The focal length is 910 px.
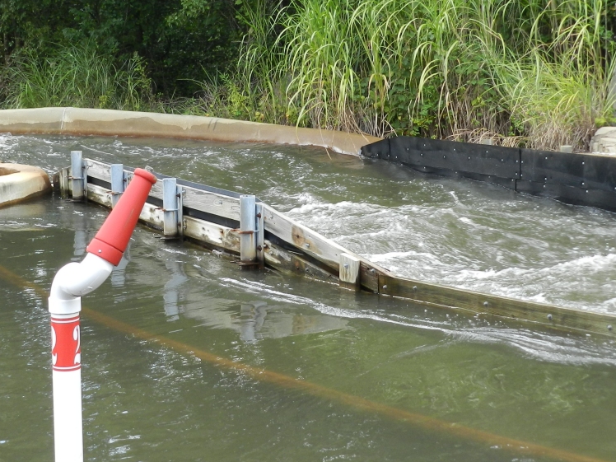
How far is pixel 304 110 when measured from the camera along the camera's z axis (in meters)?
13.2

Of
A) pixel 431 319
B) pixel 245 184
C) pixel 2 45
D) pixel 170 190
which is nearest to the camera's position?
pixel 431 319

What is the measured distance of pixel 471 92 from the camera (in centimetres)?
1206

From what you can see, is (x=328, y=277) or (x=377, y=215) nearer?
(x=328, y=277)

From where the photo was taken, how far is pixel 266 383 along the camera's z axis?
444 cm

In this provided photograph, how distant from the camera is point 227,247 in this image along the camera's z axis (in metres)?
7.40

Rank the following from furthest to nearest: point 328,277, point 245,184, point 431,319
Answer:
point 245,184, point 328,277, point 431,319

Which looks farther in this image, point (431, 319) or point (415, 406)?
point (431, 319)

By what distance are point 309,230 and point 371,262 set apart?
2.15 feet

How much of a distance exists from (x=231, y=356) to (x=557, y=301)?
236 centimetres

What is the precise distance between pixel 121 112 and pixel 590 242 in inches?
380

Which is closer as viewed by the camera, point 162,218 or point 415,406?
point 415,406

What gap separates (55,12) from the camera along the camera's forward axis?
65.3 feet

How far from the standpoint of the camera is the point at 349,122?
13.1 m

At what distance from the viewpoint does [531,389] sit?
437 cm

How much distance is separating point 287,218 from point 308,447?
3.33m

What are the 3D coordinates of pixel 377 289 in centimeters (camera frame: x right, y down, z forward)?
(45, 38, 611)

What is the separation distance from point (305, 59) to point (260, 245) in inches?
261

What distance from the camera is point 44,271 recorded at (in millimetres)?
6680

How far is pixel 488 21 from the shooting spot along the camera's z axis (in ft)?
39.6

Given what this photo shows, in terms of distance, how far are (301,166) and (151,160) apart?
2183mm

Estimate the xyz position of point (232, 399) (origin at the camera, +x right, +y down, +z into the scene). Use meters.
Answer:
(-0.35, 0.77, 4.22)

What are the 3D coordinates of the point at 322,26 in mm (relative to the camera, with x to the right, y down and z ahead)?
(212, -2983, 13194)
